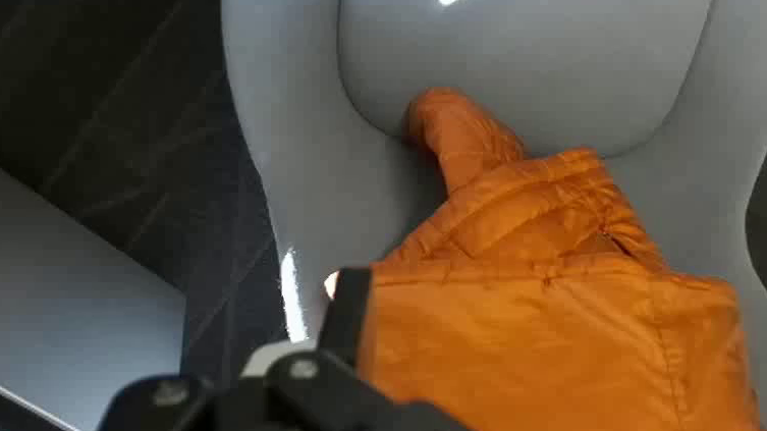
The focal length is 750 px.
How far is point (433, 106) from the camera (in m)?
0.751
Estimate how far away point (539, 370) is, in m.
0.546
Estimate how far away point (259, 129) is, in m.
0.727
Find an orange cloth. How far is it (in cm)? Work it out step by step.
Position in the image: (540, 328)
Edges: (405, 240), (751, 391)
Apparent span = √((751 − 405)² + (391 − 240)²) = 378 px
True span ≈ 29.5 cm
Distance from the camera = focal length × true span / apparent span = 750 × 29.5 / 378 = 58.5 cm
